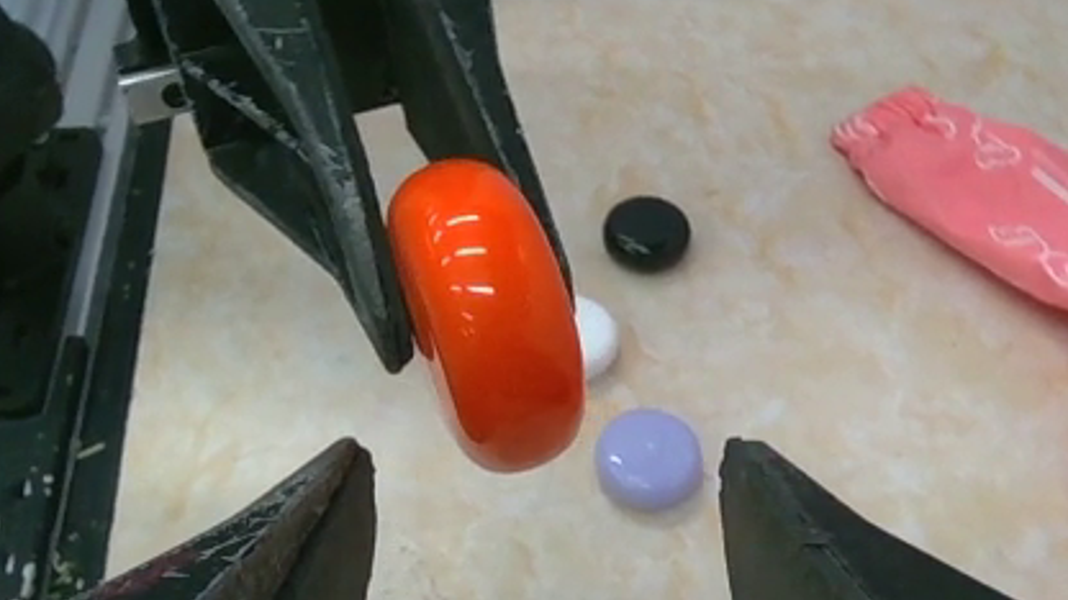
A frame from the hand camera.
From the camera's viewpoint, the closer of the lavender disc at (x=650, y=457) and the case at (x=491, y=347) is the case.
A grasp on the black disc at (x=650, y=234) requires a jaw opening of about five centimetres.
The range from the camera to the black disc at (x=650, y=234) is fifty-five centimetres.
